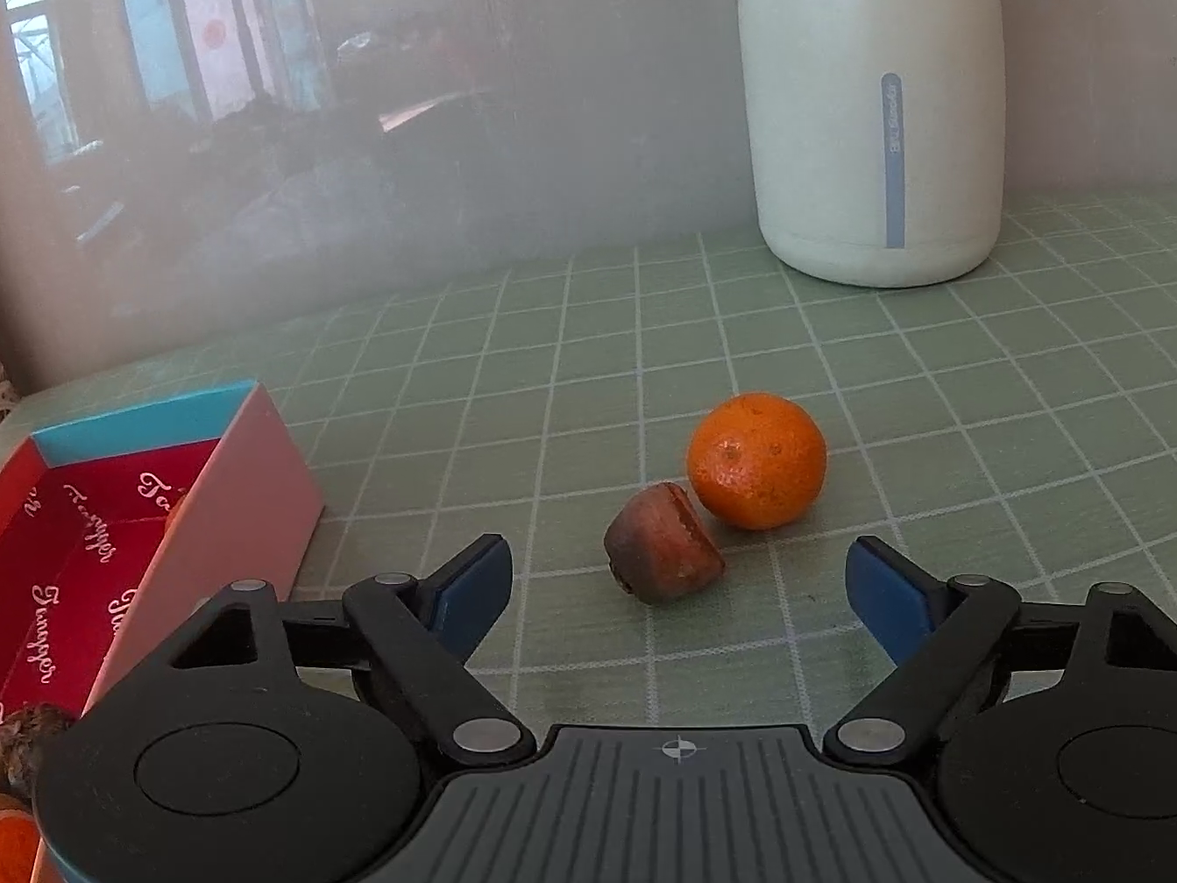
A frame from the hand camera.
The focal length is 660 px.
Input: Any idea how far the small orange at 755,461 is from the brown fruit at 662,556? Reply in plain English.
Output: The vector from the small orange at 755,461 to the brown fruit at 662,556 has a length of 0.035 meters.
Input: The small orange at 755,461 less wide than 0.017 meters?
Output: no
